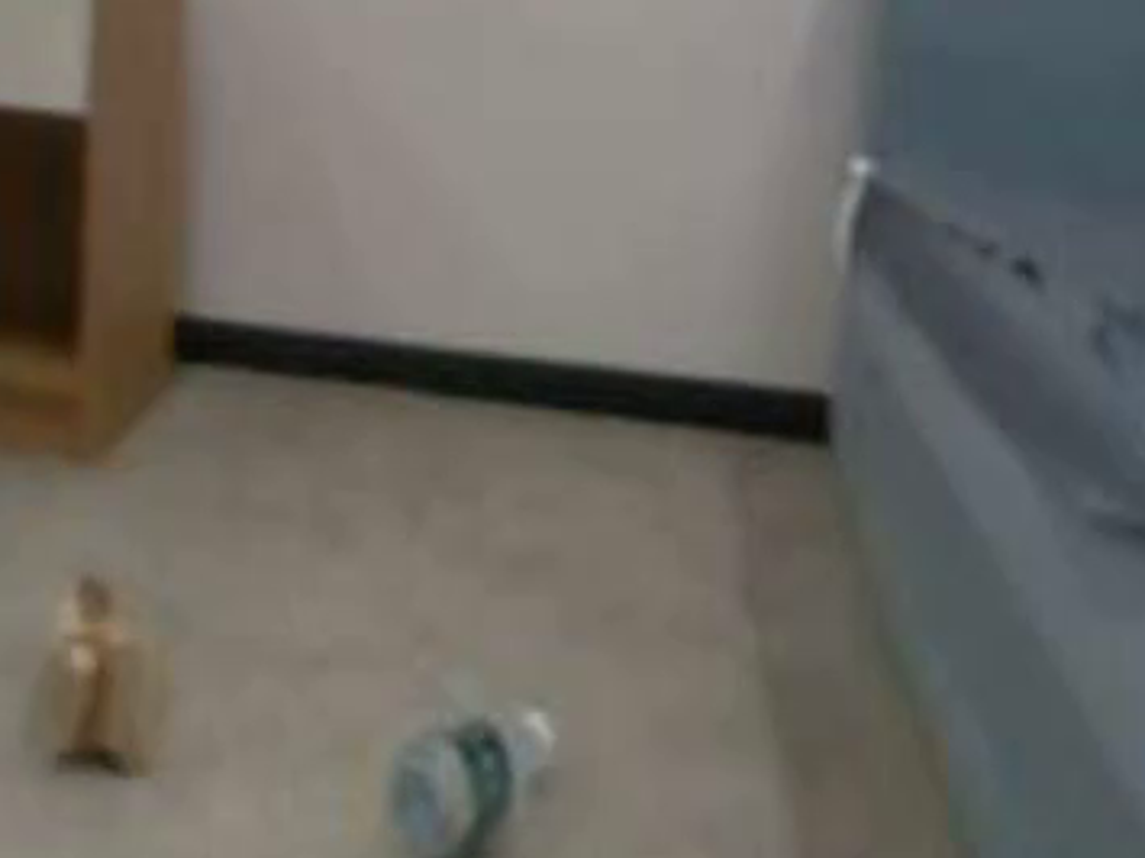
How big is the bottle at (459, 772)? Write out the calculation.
Actual size ≈ 8.0 cm
Edge pixels: (412, 739), (510, 808)
Apparent size = √((510 − 412)² + (808 − 739)²) = 120 px
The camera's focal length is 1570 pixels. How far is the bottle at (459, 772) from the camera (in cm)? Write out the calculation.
Distance from the camera = focal length × actual size ÷ apparent size = 1570 × 8.0 ÷ 120 = 104.7 cm
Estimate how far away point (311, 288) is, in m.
2.028
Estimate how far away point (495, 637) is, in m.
1.378
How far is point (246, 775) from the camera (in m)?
1.122
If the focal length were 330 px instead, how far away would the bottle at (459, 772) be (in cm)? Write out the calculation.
Distance from the camera = focal length × actual size ÷ apparent size = 330 × 8.0 ÷ 120 = 22.0 cm
